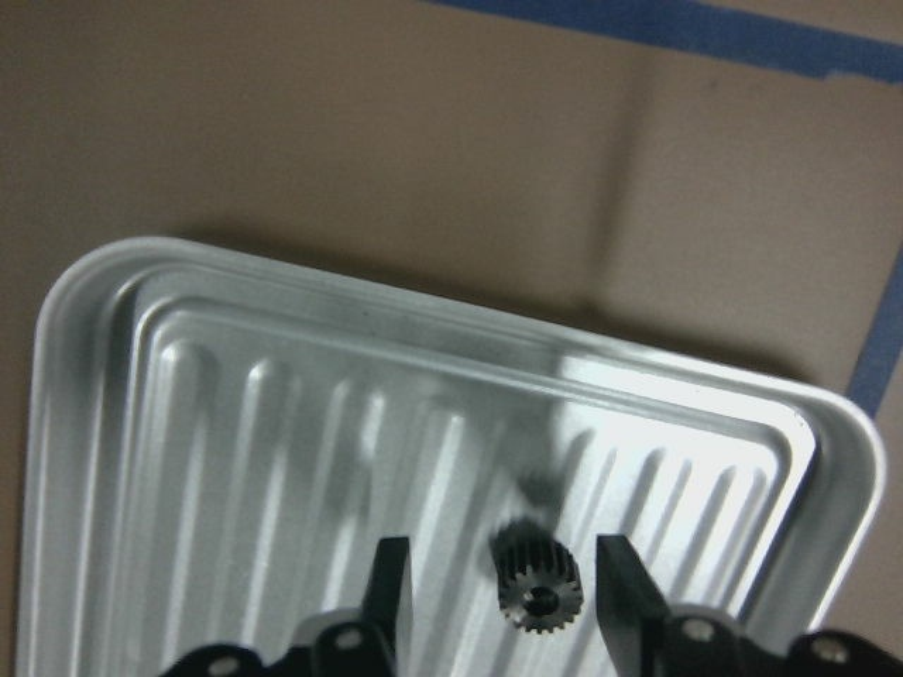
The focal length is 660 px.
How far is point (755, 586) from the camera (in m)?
0.174
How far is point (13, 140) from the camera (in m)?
0.138
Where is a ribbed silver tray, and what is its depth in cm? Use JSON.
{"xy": [246, 416], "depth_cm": 15.7}
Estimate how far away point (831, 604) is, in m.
0.179
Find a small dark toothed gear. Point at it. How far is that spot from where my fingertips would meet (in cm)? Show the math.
Where the fingertips would meet: at (502, 574), depth ≈ 16.0 cm
Small dark toothed gear: at (541, 593), depth ≈ 16.2 cm
Forward = object depth - fingertip depth = 16.2 - 16.0 = 0.2 cm
Right of the fingertips ≈ 1.0 cm
Down from the fingertips ≈ 0.5 cm
Total distance = √(forward² + right² + down²) = √(0.2² + 1.0² + 0.5²) = 1.1 cm
